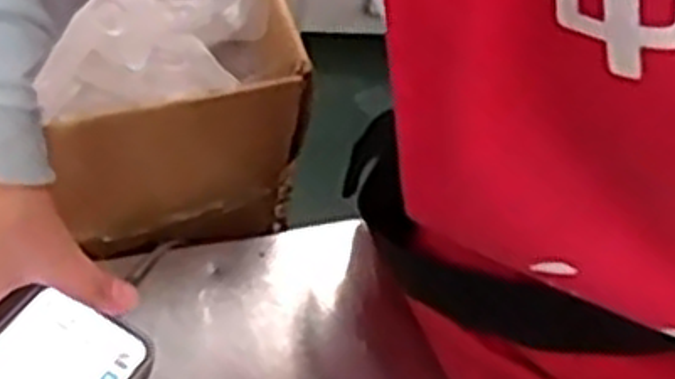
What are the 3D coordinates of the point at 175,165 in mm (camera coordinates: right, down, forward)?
(-84, -12, 549)

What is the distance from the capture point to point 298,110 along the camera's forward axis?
0.570 m

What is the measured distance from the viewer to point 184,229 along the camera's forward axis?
0.577m

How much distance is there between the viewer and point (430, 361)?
0.554m

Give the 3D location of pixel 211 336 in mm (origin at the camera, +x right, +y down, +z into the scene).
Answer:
(-66, 76, 549)

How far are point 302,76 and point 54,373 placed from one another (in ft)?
0.639

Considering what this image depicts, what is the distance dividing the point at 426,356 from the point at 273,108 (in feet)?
0.493

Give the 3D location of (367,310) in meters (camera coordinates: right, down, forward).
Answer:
(0.015, 0.064, 0.564)

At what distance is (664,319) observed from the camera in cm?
31.6

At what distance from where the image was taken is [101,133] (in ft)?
1.683

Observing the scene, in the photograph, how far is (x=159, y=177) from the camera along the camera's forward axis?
0.548m

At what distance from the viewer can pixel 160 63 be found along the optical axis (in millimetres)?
554

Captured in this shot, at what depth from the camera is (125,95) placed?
54.9cm

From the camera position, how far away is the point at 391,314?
0.563 metres
